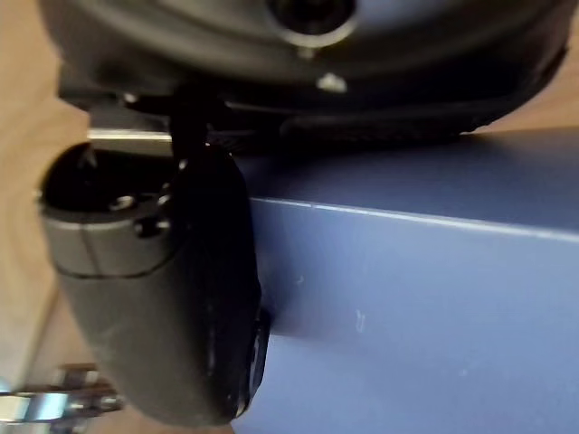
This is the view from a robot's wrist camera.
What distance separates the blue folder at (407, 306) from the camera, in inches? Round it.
2 inches
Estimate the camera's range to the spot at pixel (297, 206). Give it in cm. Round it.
6 centimeters
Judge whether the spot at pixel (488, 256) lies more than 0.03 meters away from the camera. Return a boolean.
true
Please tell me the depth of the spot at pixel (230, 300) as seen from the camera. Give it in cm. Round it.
6 centimeters
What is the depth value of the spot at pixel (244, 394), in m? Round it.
0.07 meters
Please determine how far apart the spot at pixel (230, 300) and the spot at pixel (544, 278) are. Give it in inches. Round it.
2 inches
